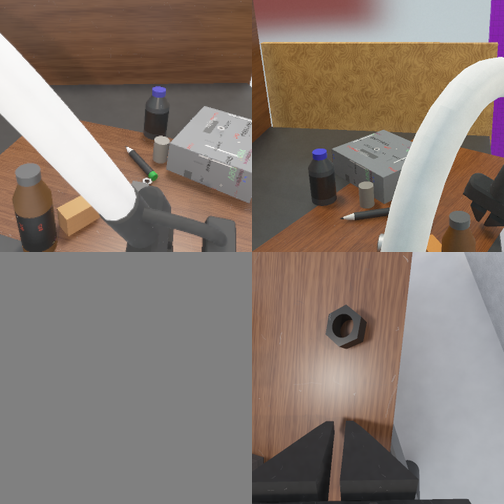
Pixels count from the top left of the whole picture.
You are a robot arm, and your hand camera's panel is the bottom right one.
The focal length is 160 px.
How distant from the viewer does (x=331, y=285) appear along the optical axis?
125mm

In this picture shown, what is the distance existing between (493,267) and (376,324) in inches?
26.63

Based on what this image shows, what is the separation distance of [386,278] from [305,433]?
0.143 m

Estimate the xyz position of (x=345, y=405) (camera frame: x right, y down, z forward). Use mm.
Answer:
(-28, 22, 126)

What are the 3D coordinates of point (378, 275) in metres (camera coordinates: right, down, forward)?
(-0.001, -0.074, 0.117)

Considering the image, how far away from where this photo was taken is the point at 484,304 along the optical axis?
72.3 centimetres

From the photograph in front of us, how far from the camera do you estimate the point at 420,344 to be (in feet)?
2.552

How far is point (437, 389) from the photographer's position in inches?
30.27

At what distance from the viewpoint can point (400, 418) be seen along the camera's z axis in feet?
2.653

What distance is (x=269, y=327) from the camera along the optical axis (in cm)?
14.1

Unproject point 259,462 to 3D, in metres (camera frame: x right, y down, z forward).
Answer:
(-0.121, 0.087, 0.144)

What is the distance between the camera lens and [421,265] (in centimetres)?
76.5

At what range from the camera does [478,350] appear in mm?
732

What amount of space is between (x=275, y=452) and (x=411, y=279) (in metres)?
0.863

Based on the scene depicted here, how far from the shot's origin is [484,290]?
68.5cm
